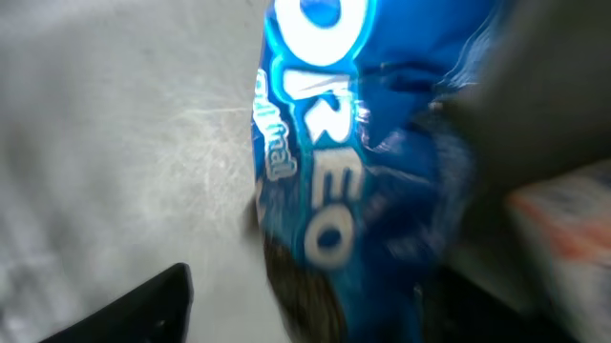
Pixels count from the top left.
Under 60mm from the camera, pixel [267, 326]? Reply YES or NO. NO
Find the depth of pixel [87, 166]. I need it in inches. 5in.
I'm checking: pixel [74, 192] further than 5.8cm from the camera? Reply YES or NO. YES
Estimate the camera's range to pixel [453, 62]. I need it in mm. It's 72mm away.
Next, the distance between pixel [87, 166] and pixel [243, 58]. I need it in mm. It comes to 73mm.
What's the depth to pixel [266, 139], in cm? That's 8cm.
